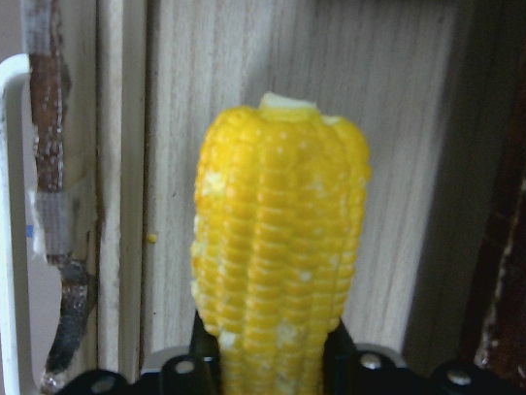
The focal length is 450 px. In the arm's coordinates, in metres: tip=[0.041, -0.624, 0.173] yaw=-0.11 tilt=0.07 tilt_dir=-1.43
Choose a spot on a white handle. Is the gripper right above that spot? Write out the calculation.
White handle: pixel (11, 75)
Where the gripper would land: (253, 260)
Gap right in the picture: about -0.092 m
Gap up in the picture: about 0.089 m
Picture right, in the arm's axes = (cos(yaw), sin(yaw)) = (cos(-0.11), sin(-0.11)) = (0.994, -0.110)
Picture up, in the arm's axes = (-sin(yaw), cos(yaw)) = (0.110, 0.994)
Move = gap right * picture right + gap up * picture up = -0.092 * (0.994, -0.110) + 0.089 * (0.110, 0.994) = (-0.082, 0.099) m
New position = tip + move = (0.041, -0.624) + (-0.082, 0.099) = (-0.041, -0.525) m
Length of the move = sqrt((-0.082)^2 + 0.099^2) = 0.129 m
Lined up (within 0.02 m)? 0.129 >= 0.02, so no
